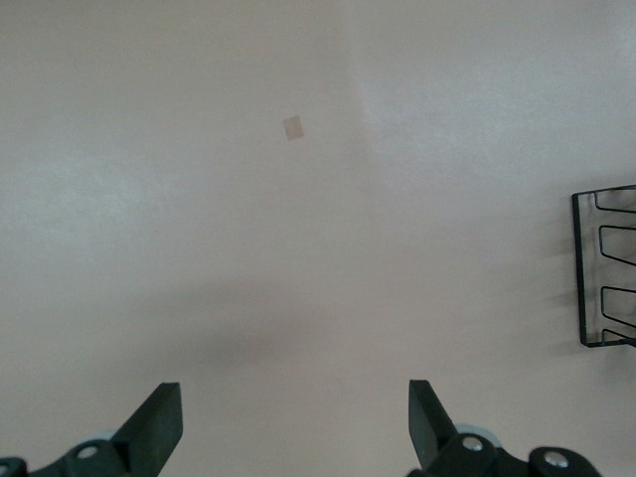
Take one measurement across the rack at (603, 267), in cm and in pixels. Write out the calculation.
Physical size: about 22.9 cm
Opposite edges: (603, 189), (603, 346)
Size in the image = 346 - 189 = 157 px
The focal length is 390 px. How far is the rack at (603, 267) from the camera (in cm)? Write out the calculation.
Distance from the camera = focal length * physical size / size in the image = 390 * 22.9 / 157 = 56.9 cm
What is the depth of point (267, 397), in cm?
59.0
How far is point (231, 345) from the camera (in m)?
0.583
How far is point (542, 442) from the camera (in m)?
0.581
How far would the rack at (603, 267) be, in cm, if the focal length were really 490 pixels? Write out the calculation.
Distance from the camera = focal length * physical size / size in the image = 490 * 22.9 / 157 = 71.5 cm
